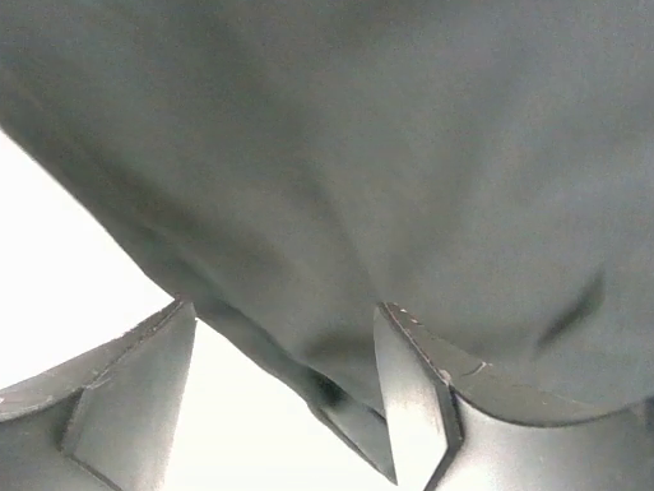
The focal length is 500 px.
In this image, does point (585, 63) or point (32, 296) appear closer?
point (32, 296)

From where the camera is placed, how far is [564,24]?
21.6 centimetres

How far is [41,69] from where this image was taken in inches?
5.91

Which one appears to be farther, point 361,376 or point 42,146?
point 361,376

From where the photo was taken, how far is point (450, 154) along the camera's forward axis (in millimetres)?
217

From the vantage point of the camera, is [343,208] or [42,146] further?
[343,208]

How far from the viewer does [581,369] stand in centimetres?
30.6

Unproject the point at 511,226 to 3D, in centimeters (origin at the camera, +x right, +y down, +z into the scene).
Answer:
(9.0, -0.9, 24.5)

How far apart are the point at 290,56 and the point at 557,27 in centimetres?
11.9

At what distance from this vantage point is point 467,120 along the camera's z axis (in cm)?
21.4

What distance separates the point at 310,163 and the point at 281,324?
6.8 cm

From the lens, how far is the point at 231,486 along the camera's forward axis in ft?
0.76

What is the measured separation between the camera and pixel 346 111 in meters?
0.20

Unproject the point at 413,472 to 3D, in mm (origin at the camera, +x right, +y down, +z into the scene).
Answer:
(18, 46, 100)

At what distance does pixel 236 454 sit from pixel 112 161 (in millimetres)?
142

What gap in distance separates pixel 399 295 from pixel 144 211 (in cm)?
11.9

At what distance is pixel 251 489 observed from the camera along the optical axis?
0.24m
